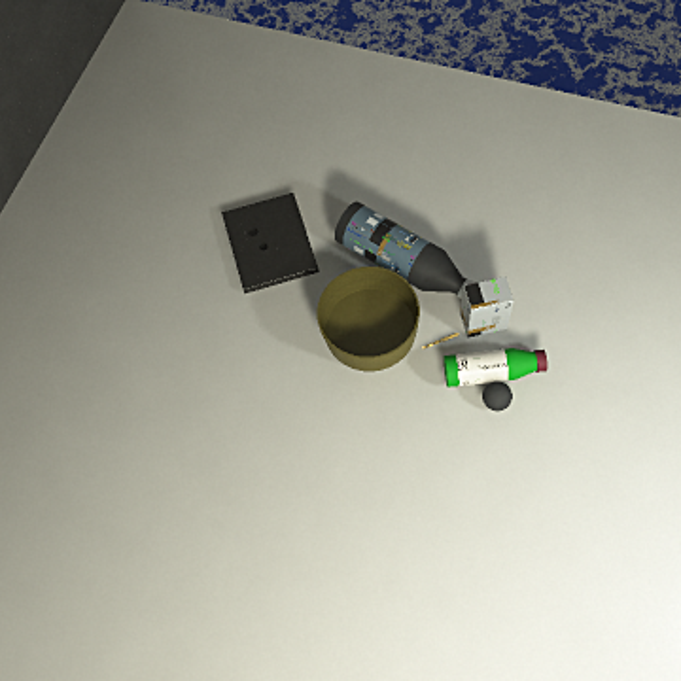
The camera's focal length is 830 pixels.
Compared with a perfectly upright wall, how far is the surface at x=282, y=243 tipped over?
~90°
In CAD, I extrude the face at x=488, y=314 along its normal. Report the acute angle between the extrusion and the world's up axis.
~89°
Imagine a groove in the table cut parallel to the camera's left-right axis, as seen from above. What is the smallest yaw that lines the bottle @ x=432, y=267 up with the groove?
~35°
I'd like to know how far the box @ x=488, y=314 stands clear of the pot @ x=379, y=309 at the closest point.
~60mm
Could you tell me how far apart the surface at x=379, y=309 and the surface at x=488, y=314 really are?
~164mm
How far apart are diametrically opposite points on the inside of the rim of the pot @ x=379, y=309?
~134mm
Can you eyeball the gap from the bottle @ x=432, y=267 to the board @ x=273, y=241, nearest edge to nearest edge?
~37mm
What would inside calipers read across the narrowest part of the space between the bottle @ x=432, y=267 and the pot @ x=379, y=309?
~11mm
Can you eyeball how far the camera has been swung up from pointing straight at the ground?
~25°
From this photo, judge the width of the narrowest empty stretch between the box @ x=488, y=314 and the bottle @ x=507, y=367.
~34mm
